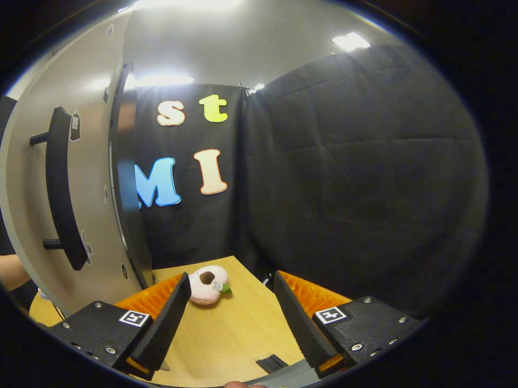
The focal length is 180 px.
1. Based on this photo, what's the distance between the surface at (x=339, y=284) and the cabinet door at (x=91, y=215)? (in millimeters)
~908mm
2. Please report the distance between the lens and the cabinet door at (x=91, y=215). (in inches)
Estimated at 6.6in.
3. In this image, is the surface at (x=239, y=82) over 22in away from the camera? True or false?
true
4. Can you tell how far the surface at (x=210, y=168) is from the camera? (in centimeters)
About 95.4cm from the camera.
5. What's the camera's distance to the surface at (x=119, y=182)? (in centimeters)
Close to 31.2cm.
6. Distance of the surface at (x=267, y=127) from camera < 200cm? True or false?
true
